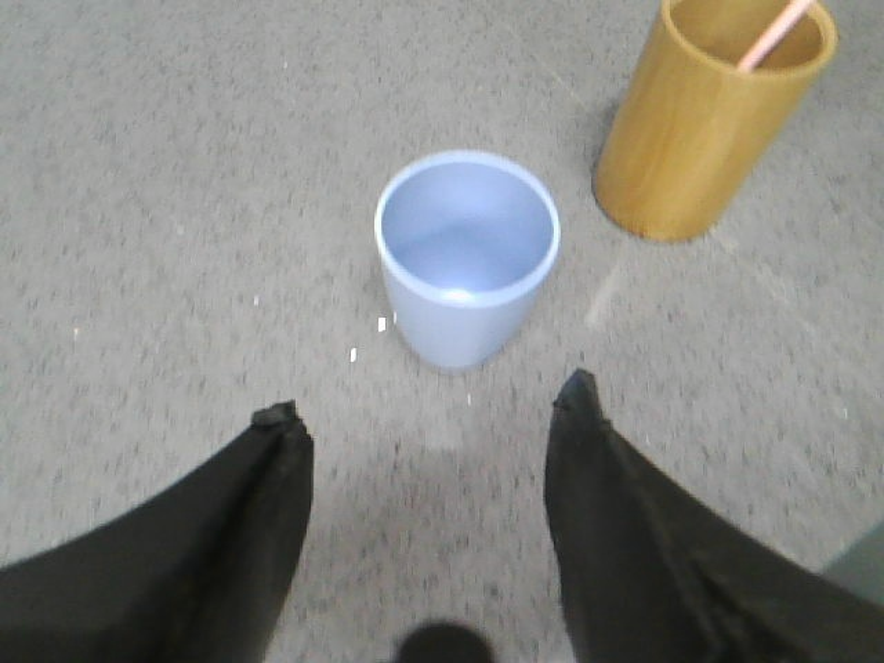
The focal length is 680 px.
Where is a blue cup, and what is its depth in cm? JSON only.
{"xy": [467, 231], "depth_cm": 34.0}
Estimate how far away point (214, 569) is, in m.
0.076
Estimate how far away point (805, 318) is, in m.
0.389
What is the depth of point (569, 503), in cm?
11.2
